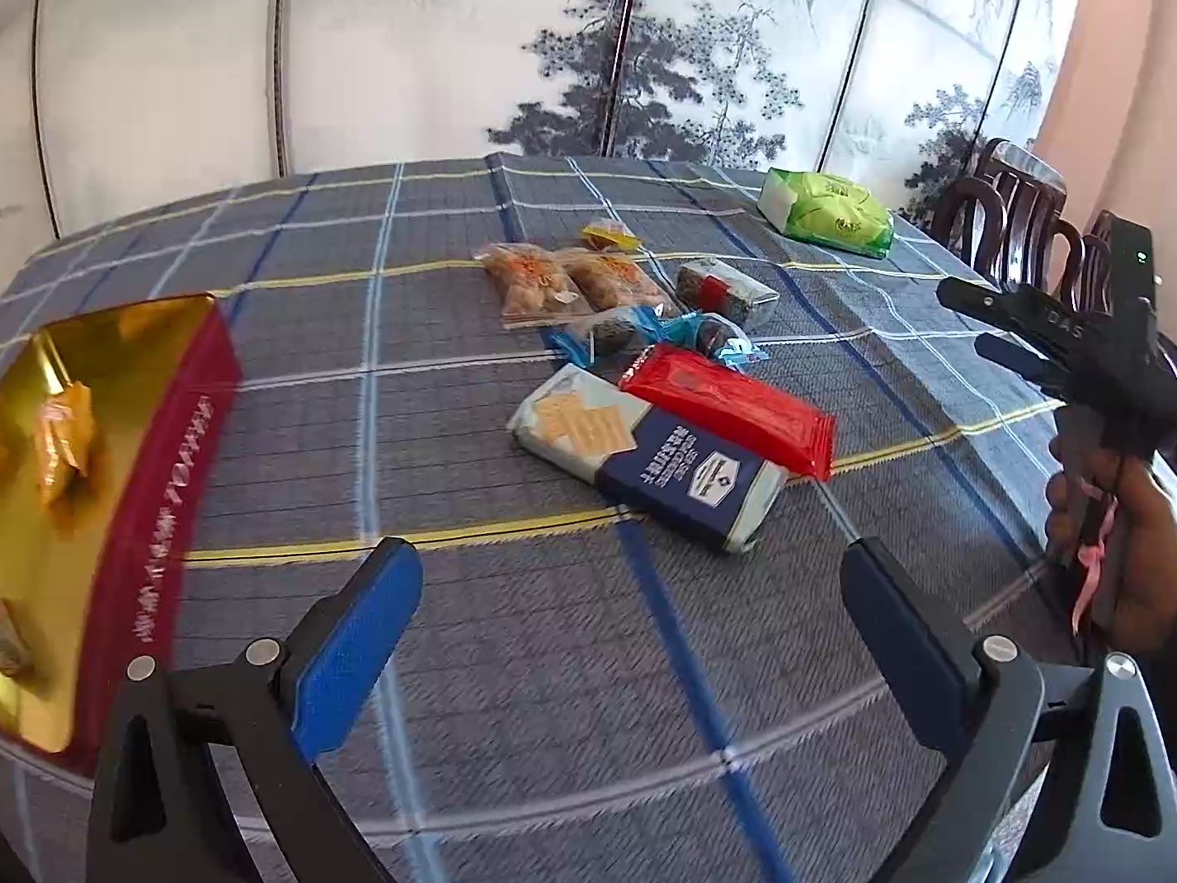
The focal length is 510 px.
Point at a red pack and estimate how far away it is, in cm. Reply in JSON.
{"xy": [727, 409], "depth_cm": 24.1}
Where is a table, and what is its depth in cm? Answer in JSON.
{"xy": [554, 661], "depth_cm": 15.8}
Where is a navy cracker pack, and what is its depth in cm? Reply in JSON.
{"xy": [649, 467], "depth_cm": 21.3}
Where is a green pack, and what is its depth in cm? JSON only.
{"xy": [826, 211], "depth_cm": 47.0}
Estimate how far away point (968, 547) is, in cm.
22.3
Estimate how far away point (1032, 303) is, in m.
0.197
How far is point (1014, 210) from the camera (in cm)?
104.4
